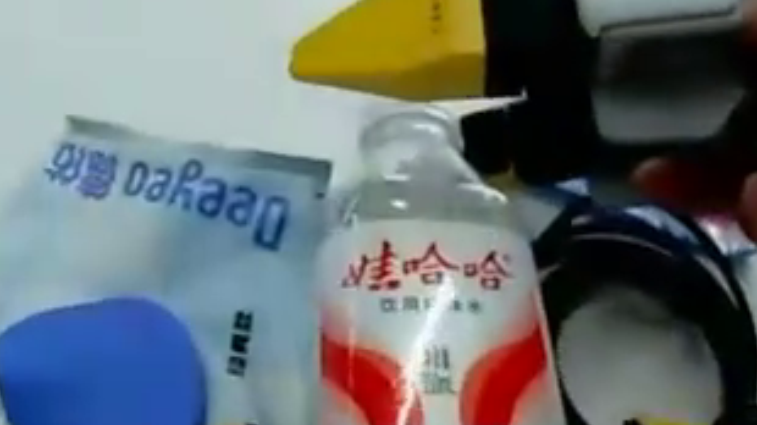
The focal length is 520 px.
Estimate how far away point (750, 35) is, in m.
0.086
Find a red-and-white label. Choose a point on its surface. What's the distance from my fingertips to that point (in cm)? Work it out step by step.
Where the fingertips would meet: at (416, 408), depth ≈ 12.4 cm
Red-and-white label: at (433, 316), depth ≈ 9.5 cm
Ahead = object depth - fingertip depth = 9.5 - 12.4 = -2.9 cm
Right of the fingertips ≈ 0.4 cm
Down from the fingertips ≈ -3.1 cm
Total distance = √(ahead² + right² + down²) = √((-2.9)² + 0.4² + (-3.1)²) = 4.3 cm
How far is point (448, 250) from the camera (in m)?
0.104
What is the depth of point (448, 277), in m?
0.100
